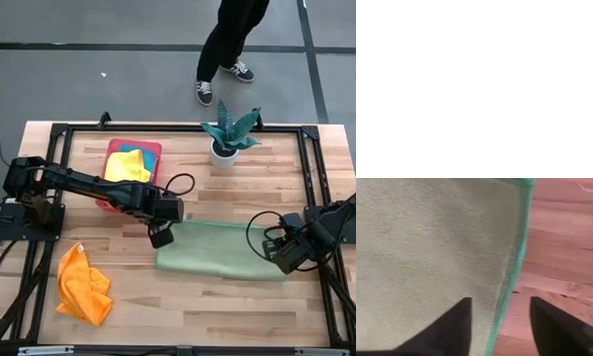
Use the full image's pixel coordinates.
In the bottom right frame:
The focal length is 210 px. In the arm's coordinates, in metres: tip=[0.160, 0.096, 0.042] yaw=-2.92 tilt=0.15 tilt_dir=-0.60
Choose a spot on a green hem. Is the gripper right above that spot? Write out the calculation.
Green hem: at (517, 262)
Going straight down, the gripper lands at: (504, 275)
Gap right in the image ≈ 0.010 m
Gap up in the image ≈ 0.010 m
Image right, in the arm's axes = (cos(yaw), sin(yaw)) = (cos(-2.92), sin(-2.92)) = (-0.976, -0.220)
Image up, in the arm's axes = (-sin(yaw), cos(yaw)) = (0.220, -0.976)
Move = gap right × image right + gap up × image up = 0.010 × (-0.976, -0.220) + 0.010 × (0.220, -0.976) = (-0.008, -0.012) m
Target = tip + move = (0.160, 0.096) + (-0.008, -0.012) = (0.152, 0.084) m
Distance to move = √((-0.008)² + (-0.012)²) = 0.014 m
Lined up (within 0.02 m)? 0.014 < 0.02, so yes
